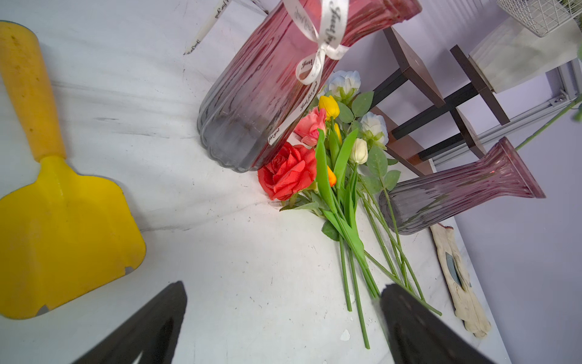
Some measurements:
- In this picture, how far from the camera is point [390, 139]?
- 60.4 cm or so.
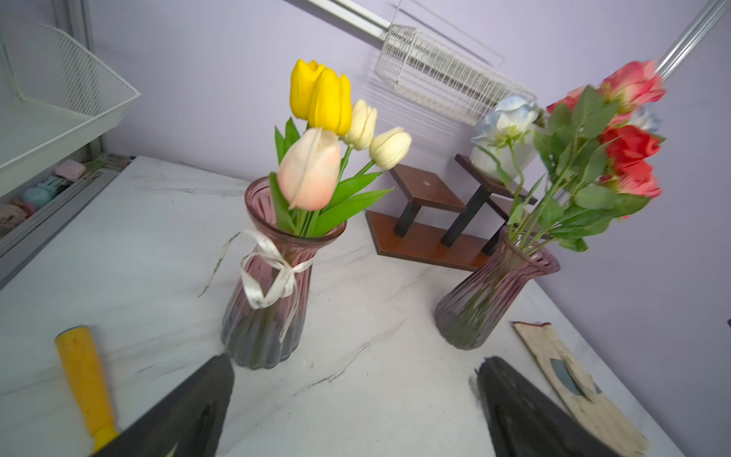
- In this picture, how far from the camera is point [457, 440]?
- 36.5 cm or so.
